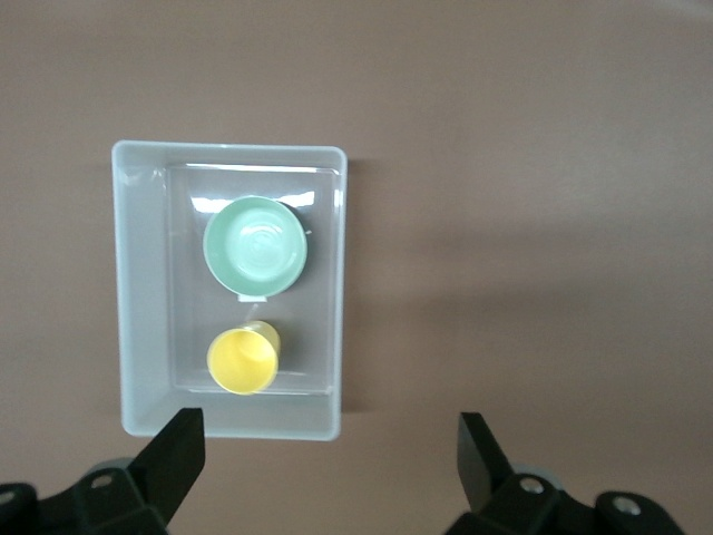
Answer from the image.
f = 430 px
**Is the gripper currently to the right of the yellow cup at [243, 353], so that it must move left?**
Yes.

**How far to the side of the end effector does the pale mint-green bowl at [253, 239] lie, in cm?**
Left: 12.7 centimetres.

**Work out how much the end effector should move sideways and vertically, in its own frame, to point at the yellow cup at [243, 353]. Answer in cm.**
Left: 13.3 centimetres, then down: 7.0 centimetres.

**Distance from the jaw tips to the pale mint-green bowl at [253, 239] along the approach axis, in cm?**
39.9 centimetres.

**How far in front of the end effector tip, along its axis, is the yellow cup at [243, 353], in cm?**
36.1 centimetres.

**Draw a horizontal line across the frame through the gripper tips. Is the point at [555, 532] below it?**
Yes.

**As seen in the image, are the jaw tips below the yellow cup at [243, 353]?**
Yes.

